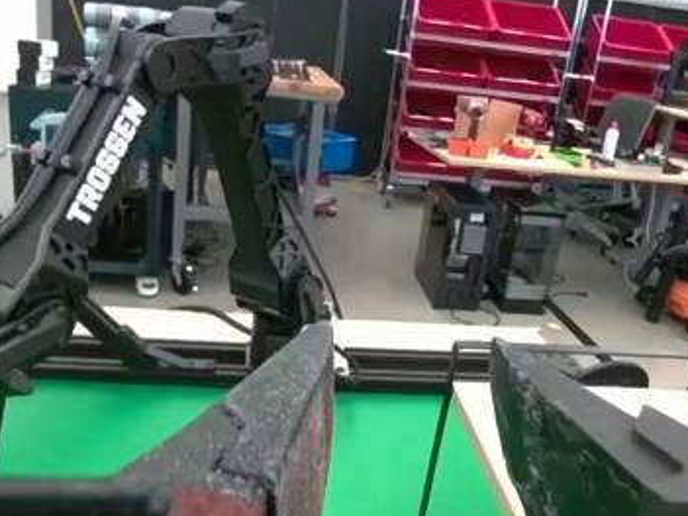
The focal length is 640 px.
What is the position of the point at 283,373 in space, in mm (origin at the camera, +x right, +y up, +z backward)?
(-8, -15, -86)

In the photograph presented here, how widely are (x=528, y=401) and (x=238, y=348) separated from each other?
0.664 metres

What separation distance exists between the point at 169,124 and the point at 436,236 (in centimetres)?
132.7

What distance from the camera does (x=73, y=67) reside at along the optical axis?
258.6 centimetres

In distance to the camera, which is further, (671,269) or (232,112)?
(671,269)

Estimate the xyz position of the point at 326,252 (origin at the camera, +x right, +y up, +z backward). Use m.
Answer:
(-0.093, 0.033, -3.361)

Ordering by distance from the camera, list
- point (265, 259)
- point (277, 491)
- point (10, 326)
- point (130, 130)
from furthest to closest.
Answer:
point (265, 259) > point (130, 130) > point (10, 326) > point (277, 491)

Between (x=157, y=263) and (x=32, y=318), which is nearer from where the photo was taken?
(x=32, y=318)

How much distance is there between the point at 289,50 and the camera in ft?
13.711

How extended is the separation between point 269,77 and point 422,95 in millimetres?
3661

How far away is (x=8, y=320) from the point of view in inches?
14.06

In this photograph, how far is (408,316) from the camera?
8.934ft

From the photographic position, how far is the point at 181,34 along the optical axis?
46.9 centimetres

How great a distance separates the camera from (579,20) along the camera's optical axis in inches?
165.43

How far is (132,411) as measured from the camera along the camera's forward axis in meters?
0.626

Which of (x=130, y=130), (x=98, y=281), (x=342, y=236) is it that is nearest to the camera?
(x=130, y=130)

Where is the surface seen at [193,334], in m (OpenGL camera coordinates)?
(-0.179, -0.090, -0.755)

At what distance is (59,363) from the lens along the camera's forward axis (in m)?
0.667

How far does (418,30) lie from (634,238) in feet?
5.947

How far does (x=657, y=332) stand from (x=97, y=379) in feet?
9.185

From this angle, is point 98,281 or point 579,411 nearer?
point 579,411

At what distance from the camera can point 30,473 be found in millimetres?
557

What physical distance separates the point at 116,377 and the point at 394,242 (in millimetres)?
3012
